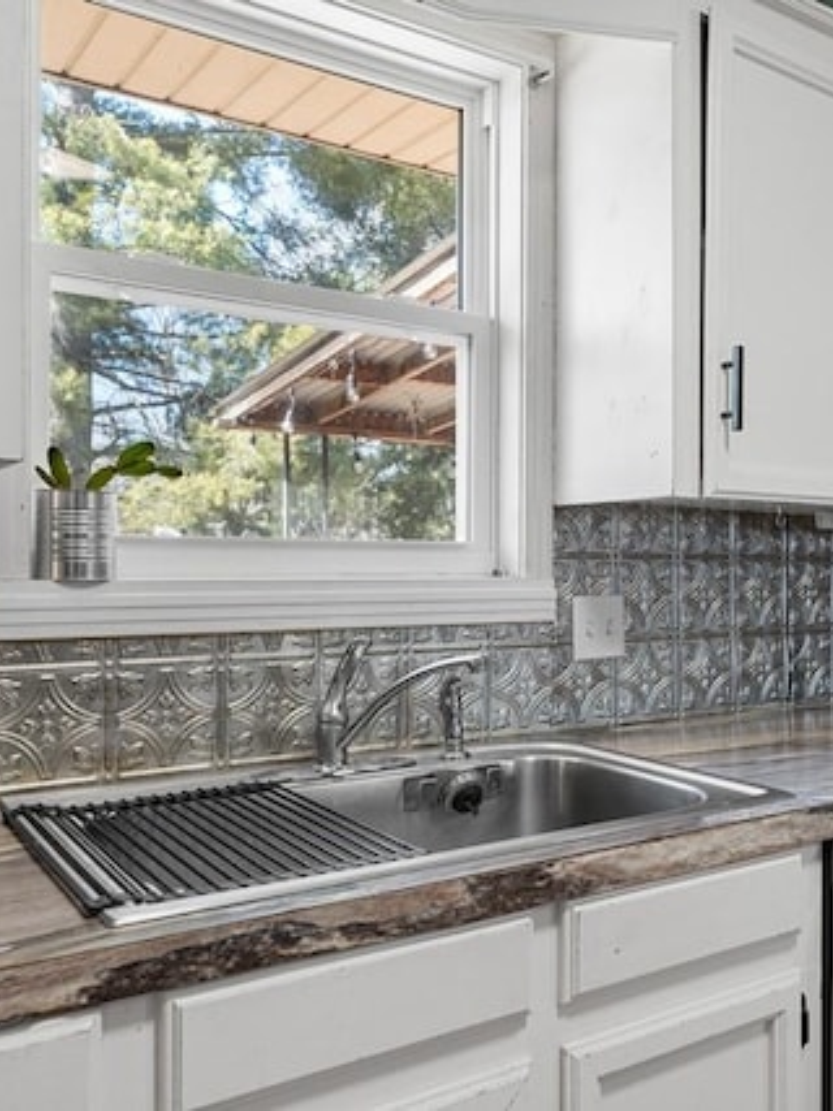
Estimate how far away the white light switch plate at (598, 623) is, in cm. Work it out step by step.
Endpoints: (598, 594), (598, 660)
Physical size ≈ 12.8 cm
Size in the image = 660 - 594 = 66 px
Focal length ≈ 1040 px
Depth = focal length · physical size / size in the image = 1040 · 12.8 / 66 = 201.7 cm
